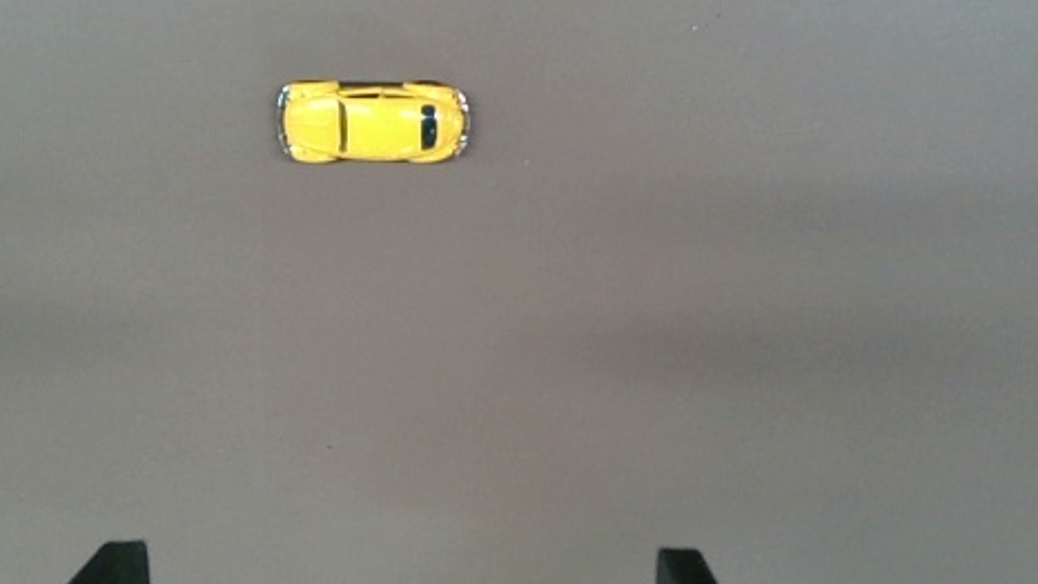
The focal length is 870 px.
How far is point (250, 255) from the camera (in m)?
0.542
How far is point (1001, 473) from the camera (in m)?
0.601
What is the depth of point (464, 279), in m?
0.551
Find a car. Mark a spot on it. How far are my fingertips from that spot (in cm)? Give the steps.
Where the fingertips would meet: pixel (410, 567), depth ≈ 16.4 cm
Car: pixel (330, 121), depth ≈ 49.1 cm
Ahead = object depth - fingertip depth = 49.1 - 16.4 = 32.7 cm
Right of the fingertips ≈ -6.7 cm
Down from the fingertips ≈ -13.5 cm
Total distance = sqrt(ahead^2 + right^2 + down^2) = sqrt(32.7^2 + (-6.7)^2 + (-13.5)^2) = 36.0 cm
